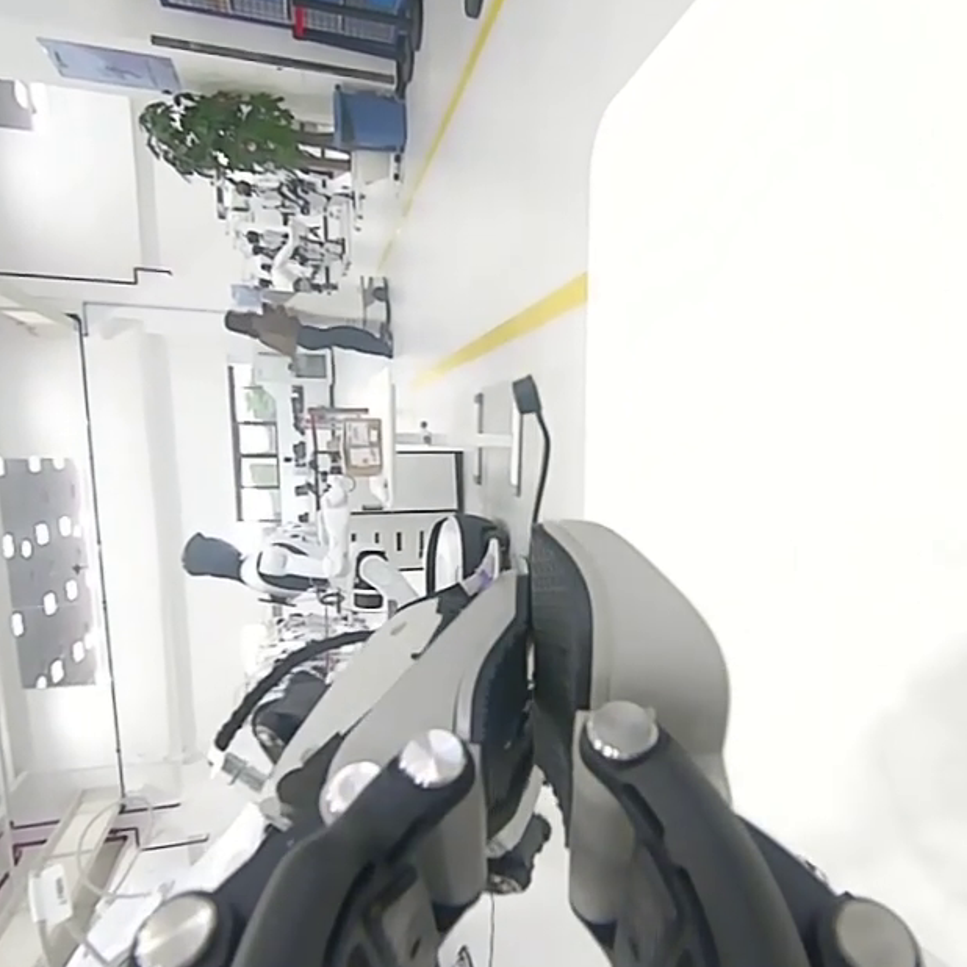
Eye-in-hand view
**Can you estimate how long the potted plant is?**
1.08 m.

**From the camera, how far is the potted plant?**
Close to 4.77 m.

